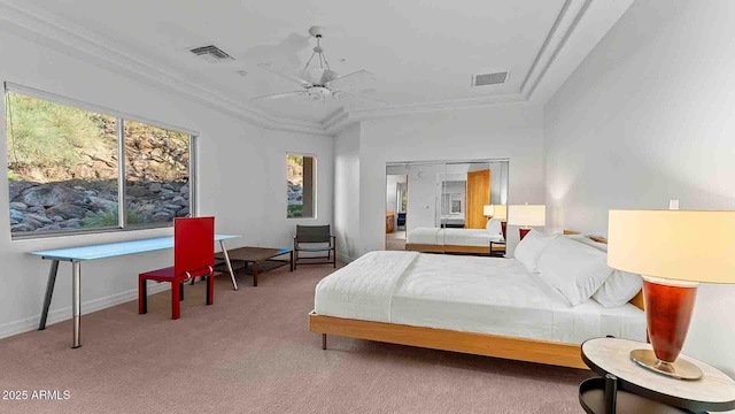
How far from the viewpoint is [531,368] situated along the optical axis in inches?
93.5

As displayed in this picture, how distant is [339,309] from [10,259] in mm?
3003

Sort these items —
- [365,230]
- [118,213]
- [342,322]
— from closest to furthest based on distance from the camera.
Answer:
[342,322], [118,213], [365,230]

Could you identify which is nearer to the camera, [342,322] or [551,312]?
[551,312]

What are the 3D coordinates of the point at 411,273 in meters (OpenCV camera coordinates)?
(0.40, 0.60, 2.96)

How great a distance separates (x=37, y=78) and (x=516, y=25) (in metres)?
4.49

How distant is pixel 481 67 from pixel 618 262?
3.08 metres

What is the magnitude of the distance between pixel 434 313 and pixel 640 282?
4.27ft

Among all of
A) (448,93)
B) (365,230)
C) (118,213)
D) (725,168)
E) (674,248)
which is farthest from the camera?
(365,230)

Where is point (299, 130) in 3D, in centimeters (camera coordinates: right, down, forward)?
(-135, -151, 638)

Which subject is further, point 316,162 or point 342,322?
point 316,162

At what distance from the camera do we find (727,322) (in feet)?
5.05

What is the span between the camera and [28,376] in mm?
2209

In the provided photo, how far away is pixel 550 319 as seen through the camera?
210 cm

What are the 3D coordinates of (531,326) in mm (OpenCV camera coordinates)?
(1078, 783, 2131)

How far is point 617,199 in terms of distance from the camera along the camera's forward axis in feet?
8.34

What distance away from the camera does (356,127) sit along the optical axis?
588 cm

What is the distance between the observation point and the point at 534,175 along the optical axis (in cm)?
488

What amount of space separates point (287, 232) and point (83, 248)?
352 cm

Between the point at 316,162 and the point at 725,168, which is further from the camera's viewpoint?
the point at 316,162

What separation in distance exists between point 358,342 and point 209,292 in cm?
199

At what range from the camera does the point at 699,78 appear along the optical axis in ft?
5.62

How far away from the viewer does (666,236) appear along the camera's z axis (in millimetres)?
1229
